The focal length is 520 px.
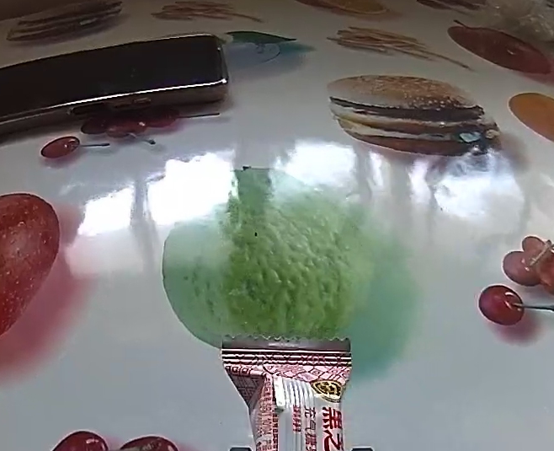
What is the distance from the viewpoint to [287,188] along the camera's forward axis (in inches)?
8.39

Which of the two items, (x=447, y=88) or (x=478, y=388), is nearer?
(x=478, y=388)

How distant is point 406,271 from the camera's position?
0.184 meters

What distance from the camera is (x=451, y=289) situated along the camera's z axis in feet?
0.584

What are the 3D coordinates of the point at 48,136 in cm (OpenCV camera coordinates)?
(-11.3, -4.9, 24.1)

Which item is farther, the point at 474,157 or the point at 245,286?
the point at 474,157

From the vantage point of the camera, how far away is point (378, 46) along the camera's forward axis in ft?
1.088

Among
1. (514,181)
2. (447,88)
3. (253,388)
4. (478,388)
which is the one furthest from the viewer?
(447,88)

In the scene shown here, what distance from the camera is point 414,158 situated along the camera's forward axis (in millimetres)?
236

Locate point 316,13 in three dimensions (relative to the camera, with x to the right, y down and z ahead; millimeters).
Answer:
(28, -161, 369)

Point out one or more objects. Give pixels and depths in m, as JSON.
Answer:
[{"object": "flat dark phone", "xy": [88, 92], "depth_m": 0.257}]

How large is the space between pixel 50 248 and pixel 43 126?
9.3 centimetres

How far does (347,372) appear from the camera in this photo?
4.96 inches

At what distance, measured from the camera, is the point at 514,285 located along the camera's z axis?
0.596 feet

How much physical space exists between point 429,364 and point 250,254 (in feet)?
0.241

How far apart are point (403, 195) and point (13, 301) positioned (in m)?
0.158

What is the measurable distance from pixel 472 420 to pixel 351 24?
29.9 cm

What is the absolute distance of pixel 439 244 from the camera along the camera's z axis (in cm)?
19.4
